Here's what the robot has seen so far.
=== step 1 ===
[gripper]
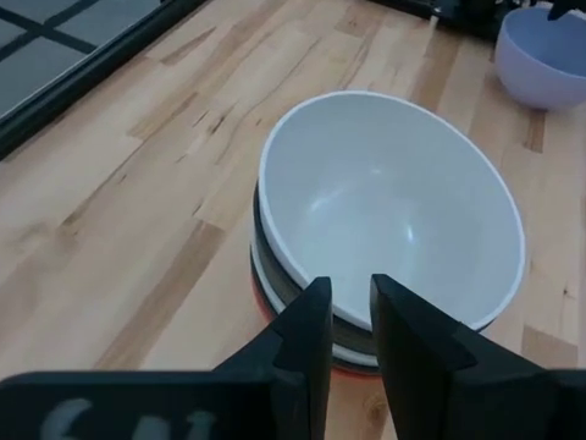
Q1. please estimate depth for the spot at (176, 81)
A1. About 0.466 m from the camera.

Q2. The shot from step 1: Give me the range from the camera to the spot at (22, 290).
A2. Roughly 0.311 m from the viewpoint.

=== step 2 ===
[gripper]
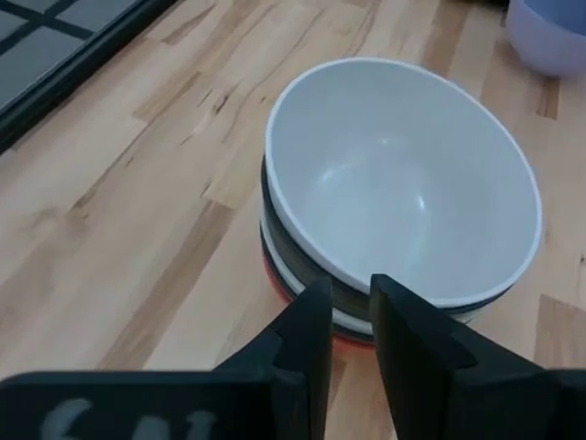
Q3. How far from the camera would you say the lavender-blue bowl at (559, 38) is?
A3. I'd say 0.414 m.

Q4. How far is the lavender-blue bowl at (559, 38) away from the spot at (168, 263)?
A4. About 0.463 m.

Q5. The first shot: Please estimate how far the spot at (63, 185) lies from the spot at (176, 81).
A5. Approximately 0.177 m.

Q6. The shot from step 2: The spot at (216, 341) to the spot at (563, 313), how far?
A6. 0.277 m or so.

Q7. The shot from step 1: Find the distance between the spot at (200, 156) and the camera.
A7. Approximately 0.404 m.

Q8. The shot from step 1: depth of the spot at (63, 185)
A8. 0.370 m.

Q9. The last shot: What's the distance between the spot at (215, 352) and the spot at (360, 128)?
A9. It comes to 0.185 m.

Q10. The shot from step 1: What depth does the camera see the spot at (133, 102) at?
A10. Looks like 0.440 m.

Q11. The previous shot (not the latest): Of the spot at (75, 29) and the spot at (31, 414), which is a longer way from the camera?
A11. the spot at (75, 29)

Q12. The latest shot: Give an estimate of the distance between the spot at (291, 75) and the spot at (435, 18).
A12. The distance is about 0.236 m.

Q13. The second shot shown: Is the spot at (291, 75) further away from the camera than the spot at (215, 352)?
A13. Yes

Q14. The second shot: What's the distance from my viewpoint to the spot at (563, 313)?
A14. Approximately 0.308 m.

